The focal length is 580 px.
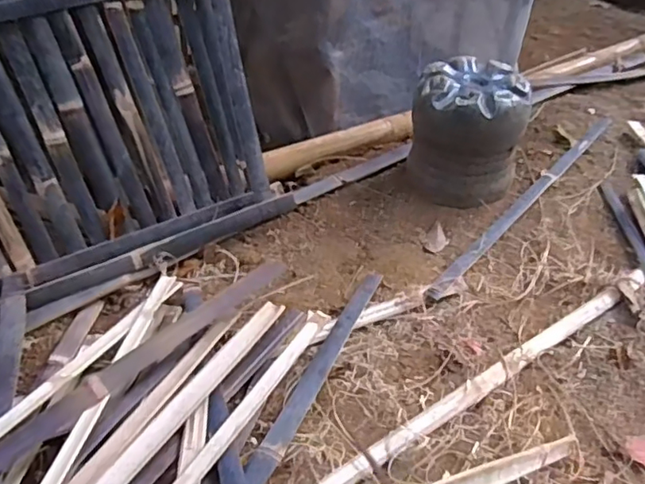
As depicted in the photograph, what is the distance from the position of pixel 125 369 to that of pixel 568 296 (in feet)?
2.616

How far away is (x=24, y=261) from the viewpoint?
1120mm

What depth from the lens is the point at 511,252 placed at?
1155 mm

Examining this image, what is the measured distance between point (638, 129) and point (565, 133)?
182 mm

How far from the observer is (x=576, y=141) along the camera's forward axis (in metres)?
1.488

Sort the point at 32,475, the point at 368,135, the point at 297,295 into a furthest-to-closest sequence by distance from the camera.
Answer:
the point at 368,135 > the point at 297,295 > the point at 32,475

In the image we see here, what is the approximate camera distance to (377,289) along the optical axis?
1111 millimetres

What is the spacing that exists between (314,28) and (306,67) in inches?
4.49

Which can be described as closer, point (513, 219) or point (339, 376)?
point (339, 376)

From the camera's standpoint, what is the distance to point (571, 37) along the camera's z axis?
2312 mm

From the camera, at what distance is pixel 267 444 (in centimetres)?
81.3

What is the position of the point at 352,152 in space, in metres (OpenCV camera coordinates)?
(0.078, -0.219, 1.481)

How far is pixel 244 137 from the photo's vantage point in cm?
120.7

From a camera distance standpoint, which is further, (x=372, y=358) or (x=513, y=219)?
(x=513, y=219)

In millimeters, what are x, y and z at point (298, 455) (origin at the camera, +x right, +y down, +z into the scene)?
(-35, 320, 830)

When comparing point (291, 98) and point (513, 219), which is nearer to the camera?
point (513, 219)

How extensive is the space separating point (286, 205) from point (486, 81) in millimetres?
484

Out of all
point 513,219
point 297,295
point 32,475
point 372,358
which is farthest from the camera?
point 513,219

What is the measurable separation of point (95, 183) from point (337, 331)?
56.2cm

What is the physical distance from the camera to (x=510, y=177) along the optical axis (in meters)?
1.295

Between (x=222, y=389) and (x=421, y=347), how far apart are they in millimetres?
350

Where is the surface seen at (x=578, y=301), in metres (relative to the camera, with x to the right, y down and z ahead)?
(0.480, 0.114, 1.051)

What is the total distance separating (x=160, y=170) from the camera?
1214 millimetres
